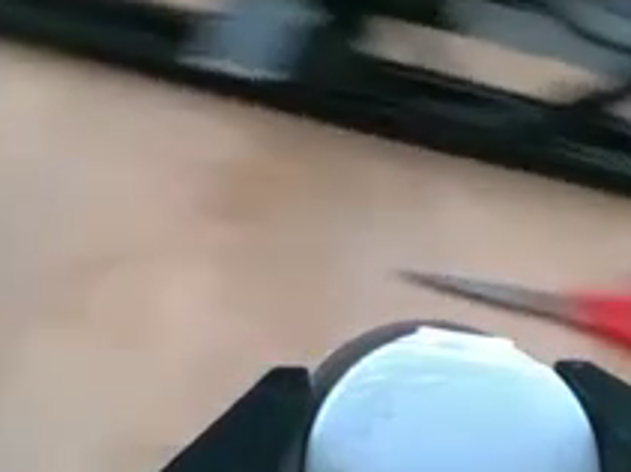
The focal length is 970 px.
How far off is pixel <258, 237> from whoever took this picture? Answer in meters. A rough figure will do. 0.53 meters
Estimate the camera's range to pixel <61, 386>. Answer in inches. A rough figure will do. 17 inches
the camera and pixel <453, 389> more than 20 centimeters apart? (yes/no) no
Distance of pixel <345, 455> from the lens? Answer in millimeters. 88 millimeters
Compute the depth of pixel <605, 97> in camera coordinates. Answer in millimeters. 634 millimeters
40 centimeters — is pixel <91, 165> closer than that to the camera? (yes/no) no
